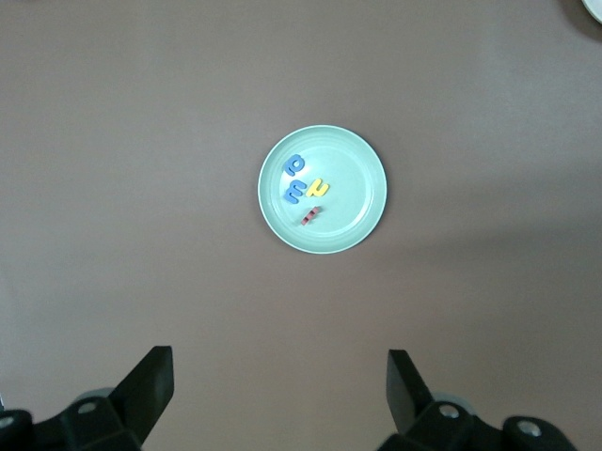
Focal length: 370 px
Prompt: to reach the pale mint-green plate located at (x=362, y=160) the gripper should move how much each direction in its frame
Use metres.
Response: 0.100m right / 0.134m up / 0.414m forward

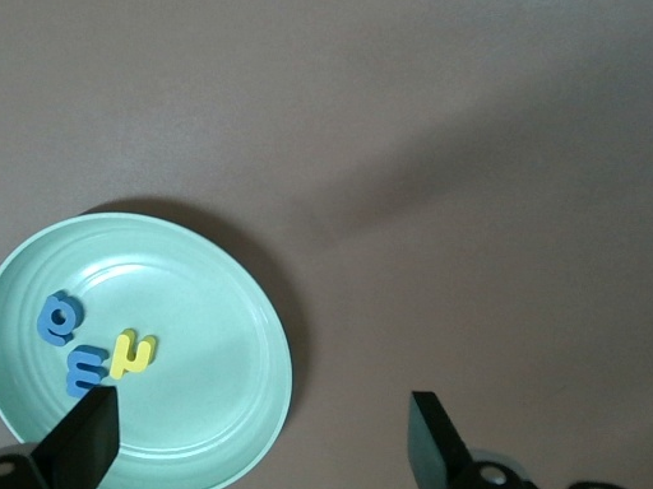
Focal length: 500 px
Prompt: to reach the green plate located at (x=240, y=301) the gripper should move how much each direction in its frame
Use metres.
Response: 0.024m left / 0.005m up / 0.143m forward

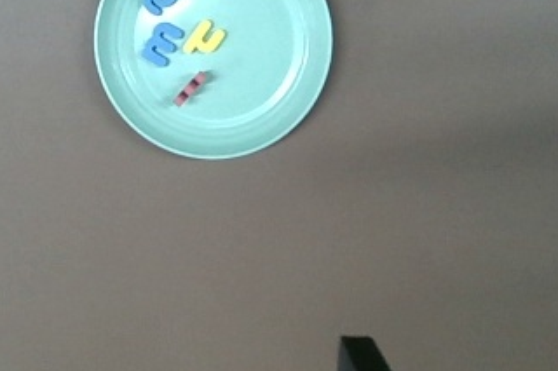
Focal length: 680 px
Prompt: to reach the green plate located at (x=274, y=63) the gripper should move how much each direction in its frame
Use metres.
Response: 0.088m right / 0.068m up / 0.425m forward

